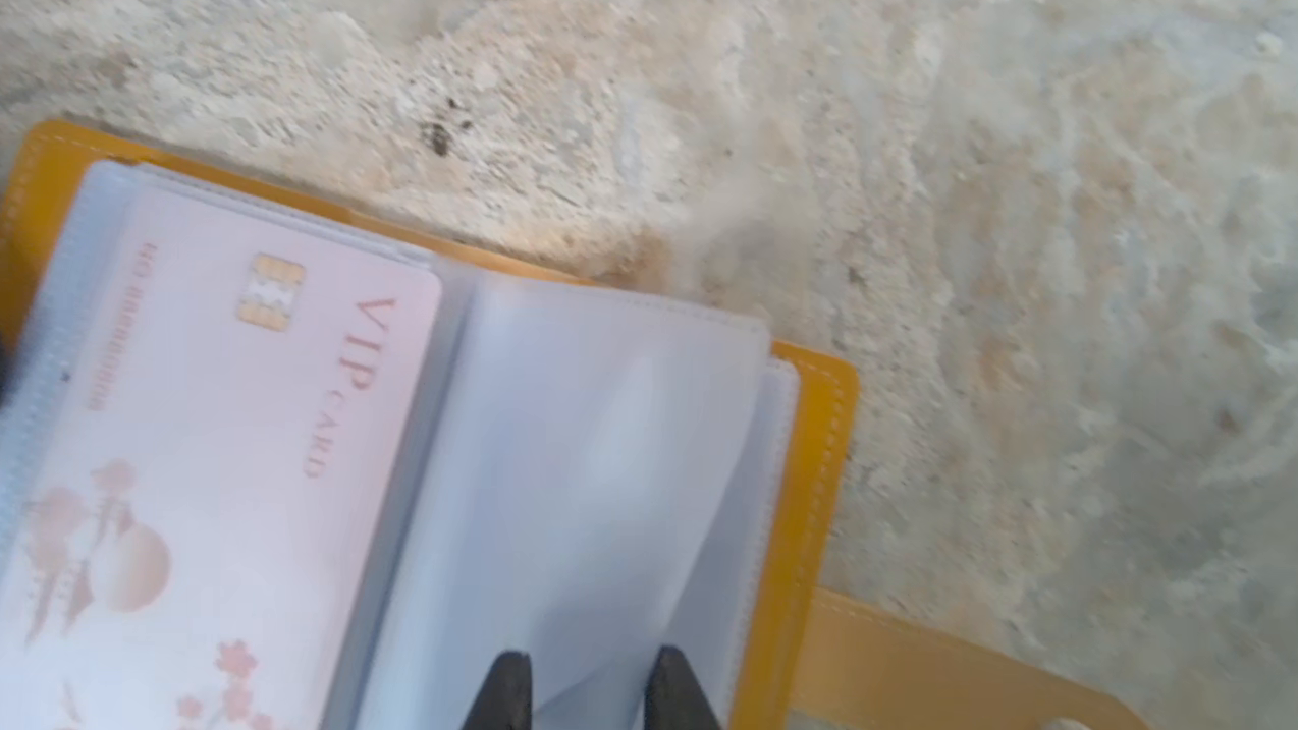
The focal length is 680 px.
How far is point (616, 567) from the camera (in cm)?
10.0
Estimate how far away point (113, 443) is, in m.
0.114
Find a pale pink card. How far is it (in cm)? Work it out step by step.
Pixel: (159, 652)
Opposite edges: (40, 470), (362, 571)
Size in the image = √((362 − 40)² + (571 − 470)²) = 337 px
True size ≈ 5.4 cm
Depth = focal length × true size / size in the image = 680 × 5.4 / 337 = 10.9 cm
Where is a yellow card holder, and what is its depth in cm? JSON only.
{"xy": [839, 661], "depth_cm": 13.3}
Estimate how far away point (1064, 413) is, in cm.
14.6
